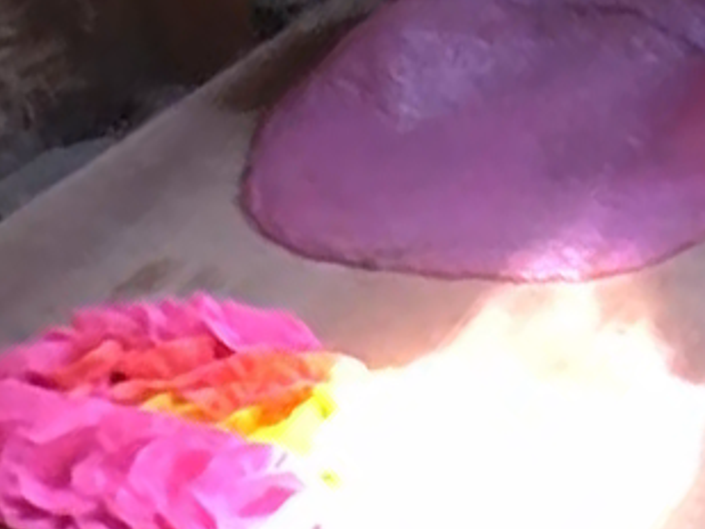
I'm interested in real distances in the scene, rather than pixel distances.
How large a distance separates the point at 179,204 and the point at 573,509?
0.39m

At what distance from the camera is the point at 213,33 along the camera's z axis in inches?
51.76

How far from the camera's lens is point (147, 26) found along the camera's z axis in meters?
1.28

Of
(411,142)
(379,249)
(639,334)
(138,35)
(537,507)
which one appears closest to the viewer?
(537,507)

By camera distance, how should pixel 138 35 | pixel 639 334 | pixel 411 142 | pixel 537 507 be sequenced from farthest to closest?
pixel 138 35 > pixel 411 142 > pixel 639 334 > pixel 537 507

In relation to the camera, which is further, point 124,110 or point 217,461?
point 124,110

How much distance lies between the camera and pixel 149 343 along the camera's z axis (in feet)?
2.47

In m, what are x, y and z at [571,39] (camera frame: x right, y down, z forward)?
(0.158, -0.162, 1.006)

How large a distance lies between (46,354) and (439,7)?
1.450 feet

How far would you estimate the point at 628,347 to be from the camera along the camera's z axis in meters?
0.71

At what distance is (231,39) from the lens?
132.6 centimetres

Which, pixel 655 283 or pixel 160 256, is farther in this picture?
pixel 160 256

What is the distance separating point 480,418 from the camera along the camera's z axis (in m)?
0.68

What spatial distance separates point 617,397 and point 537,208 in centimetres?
21.1

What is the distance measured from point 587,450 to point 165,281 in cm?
30.6

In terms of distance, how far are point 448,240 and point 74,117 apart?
0.49 m

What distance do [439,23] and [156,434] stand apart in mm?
479

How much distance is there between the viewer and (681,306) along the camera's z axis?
2.495ft

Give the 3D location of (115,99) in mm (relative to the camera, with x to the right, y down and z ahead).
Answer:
(-210, -147, 1265)

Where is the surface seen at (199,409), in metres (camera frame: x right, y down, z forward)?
(-0.077, 0.073, 0.711)

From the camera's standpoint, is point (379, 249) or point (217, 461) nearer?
point (217, 461)

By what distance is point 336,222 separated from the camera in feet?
2.95

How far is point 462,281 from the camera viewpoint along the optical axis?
2.700ft
